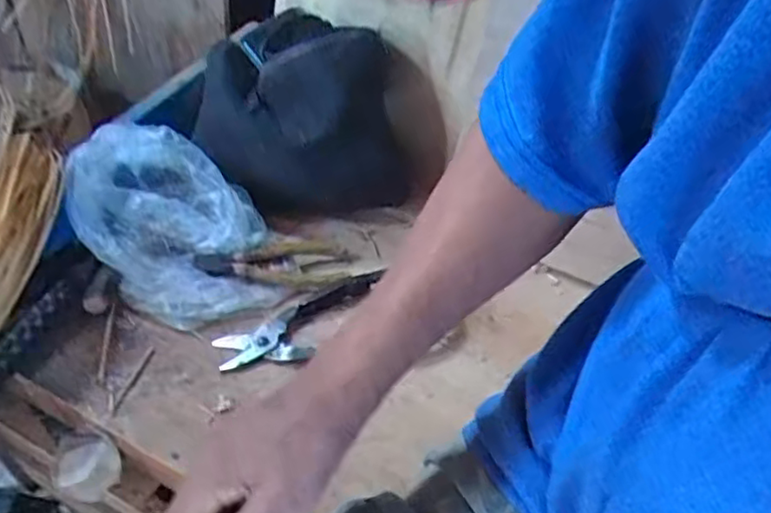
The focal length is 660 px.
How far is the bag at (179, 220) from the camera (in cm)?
62.8
